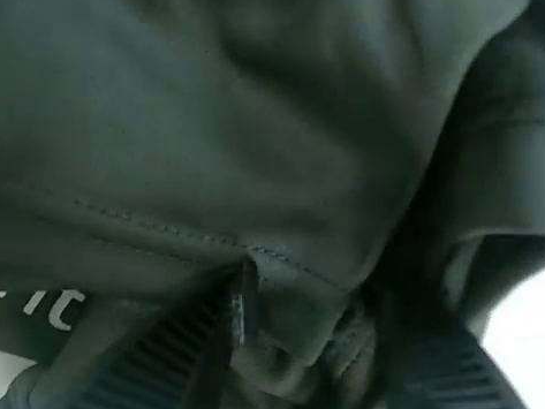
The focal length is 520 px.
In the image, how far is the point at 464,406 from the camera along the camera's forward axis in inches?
3.23

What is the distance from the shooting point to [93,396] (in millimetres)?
87

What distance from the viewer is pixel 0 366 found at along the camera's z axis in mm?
167

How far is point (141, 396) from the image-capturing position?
88mm

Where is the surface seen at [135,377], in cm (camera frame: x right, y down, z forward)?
(-2.4, 3.0, 9.2)

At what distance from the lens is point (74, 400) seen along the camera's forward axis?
8.5 cm

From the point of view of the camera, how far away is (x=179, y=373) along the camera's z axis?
94mm

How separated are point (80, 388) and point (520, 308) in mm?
118

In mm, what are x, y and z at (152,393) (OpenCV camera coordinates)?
(-20, 32, 88)

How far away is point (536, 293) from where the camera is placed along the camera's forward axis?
14.3 cm

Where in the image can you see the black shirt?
(252,104)

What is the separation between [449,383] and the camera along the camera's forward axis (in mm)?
87

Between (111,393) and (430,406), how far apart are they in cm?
5.2
